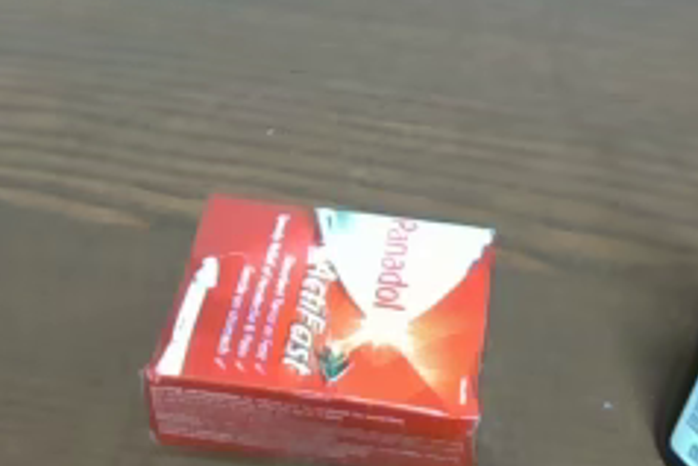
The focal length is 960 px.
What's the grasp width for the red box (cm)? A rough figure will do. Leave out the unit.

8

